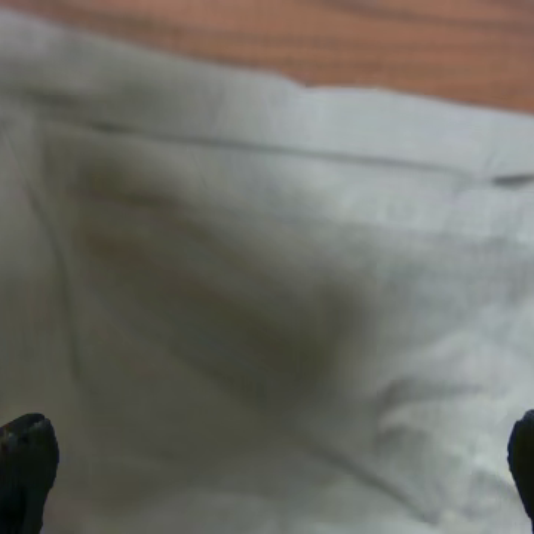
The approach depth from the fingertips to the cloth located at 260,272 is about 3.3 inches.
